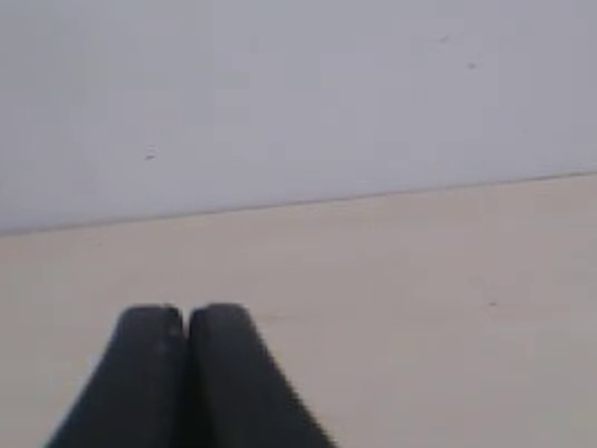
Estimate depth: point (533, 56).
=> approx. 67.5 cm
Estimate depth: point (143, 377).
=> approx. 9.9 cm
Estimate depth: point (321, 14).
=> approx. 65.7 cm
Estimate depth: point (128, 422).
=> approx. 9.2 cm
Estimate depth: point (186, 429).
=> approx. 10.0 cm
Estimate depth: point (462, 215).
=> approx. 67.2 cm
